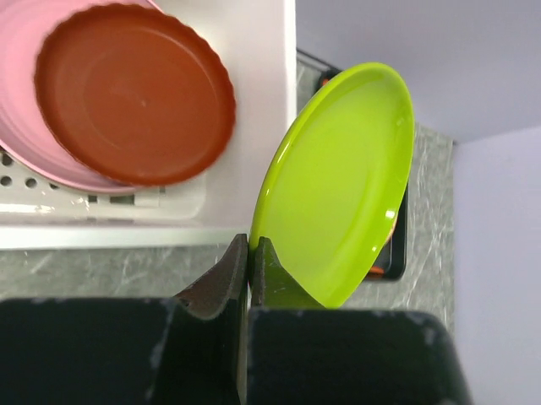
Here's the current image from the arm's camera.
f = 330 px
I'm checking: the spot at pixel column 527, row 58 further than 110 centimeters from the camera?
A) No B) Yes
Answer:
A
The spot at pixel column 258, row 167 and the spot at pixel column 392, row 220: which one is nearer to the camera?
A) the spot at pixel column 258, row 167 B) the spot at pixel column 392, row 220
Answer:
B
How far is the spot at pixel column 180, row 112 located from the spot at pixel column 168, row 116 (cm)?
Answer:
1.3 centimeters
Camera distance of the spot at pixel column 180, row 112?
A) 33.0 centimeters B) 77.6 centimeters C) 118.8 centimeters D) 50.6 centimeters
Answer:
A
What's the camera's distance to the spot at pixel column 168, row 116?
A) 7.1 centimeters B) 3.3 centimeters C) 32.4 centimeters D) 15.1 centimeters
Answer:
C
